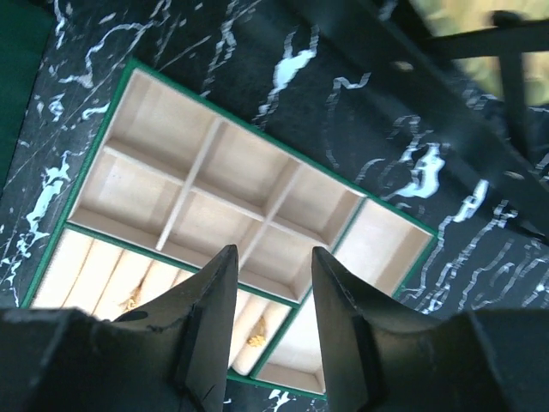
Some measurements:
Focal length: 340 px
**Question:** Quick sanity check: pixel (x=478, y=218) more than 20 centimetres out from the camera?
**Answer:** Yes.

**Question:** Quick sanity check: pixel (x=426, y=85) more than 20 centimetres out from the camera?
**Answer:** No.

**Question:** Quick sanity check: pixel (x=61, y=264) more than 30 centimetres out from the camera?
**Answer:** No.

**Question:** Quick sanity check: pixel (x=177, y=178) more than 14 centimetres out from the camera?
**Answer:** Yes.

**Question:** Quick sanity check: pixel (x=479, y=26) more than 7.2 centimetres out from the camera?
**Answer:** Yes.

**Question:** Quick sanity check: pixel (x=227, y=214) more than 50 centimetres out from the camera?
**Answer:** No.

